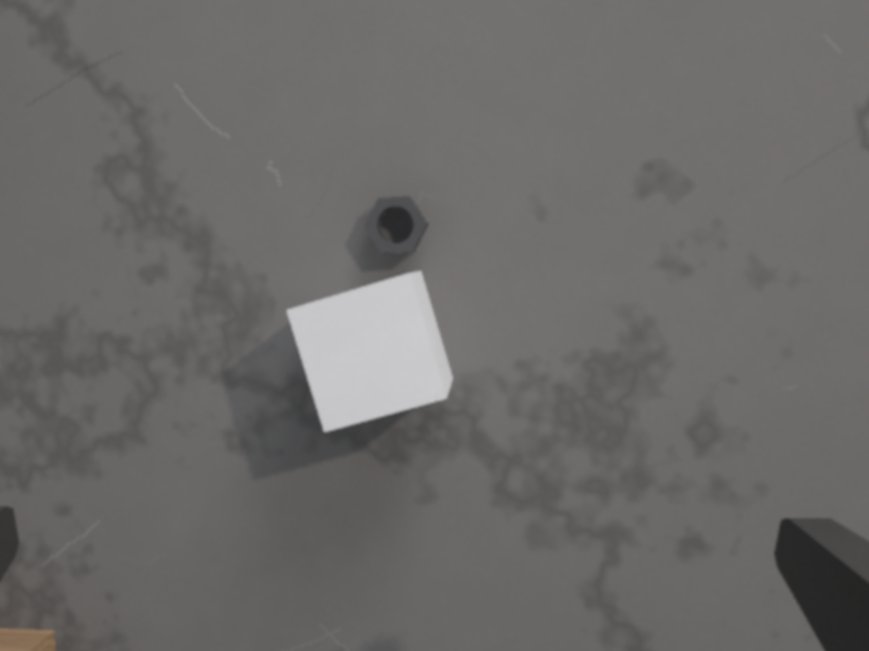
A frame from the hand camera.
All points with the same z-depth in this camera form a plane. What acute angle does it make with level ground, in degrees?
6
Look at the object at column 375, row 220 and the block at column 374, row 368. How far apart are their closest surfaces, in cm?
0.5
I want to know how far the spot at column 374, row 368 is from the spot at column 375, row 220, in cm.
3.8
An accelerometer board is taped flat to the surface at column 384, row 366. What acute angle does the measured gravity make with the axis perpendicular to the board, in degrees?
0
